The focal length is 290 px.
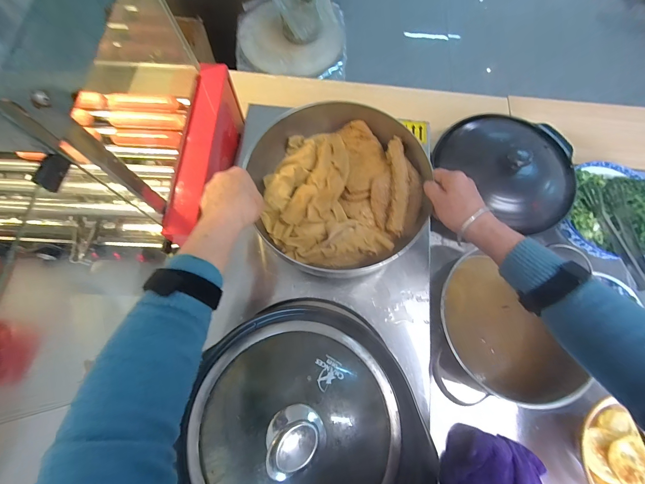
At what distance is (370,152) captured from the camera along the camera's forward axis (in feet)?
1.73

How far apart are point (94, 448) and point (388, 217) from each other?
0.44 m

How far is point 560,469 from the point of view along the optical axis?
53.0 centimetres

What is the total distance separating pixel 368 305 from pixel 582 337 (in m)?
0.27

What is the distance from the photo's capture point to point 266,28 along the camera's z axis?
107.0 centimetres

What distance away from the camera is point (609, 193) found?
0.62 m

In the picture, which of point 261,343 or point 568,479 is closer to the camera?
point 261,343

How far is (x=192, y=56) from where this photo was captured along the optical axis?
494 mm

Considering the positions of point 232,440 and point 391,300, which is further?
point 391,300

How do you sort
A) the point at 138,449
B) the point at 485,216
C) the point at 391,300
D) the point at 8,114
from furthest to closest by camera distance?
1. the point at 391,300
2. the point at 485,216
3. the point at 8,114
4. the point at 138,449

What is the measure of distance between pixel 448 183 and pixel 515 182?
0.26 meters

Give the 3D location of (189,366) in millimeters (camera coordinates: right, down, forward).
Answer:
(-113, 105, 249)

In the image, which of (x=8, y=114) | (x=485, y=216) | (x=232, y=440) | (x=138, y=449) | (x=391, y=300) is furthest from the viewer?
(x=391, y=300)

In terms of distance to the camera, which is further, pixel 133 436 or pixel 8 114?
pixel 8 114

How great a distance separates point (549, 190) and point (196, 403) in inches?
28.33

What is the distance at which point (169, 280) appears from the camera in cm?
26.2

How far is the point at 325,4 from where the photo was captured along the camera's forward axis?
39.41 inches

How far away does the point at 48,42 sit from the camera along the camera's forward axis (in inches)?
9.59

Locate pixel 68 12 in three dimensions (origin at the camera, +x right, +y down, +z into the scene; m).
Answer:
(-0.225, -0.203, 0.259)

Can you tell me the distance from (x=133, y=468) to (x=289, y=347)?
22.1 centimetres

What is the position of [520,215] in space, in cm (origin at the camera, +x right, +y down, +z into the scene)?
(41.3, -5.6, 61.1)

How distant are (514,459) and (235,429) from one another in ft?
1.59

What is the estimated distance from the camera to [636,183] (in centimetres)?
63.4
